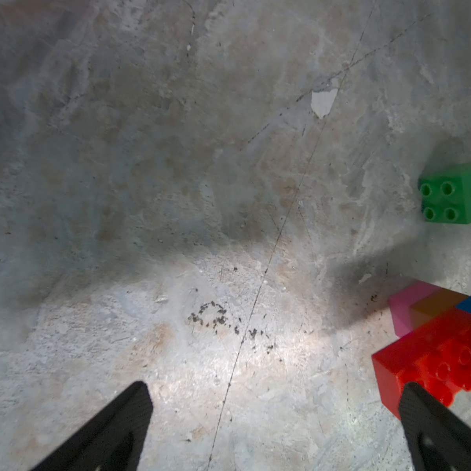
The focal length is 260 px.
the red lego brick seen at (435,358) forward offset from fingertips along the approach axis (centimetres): 3
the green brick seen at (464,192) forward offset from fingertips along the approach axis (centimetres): 10
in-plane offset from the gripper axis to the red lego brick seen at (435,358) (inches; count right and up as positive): +3, -1
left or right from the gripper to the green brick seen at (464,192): right
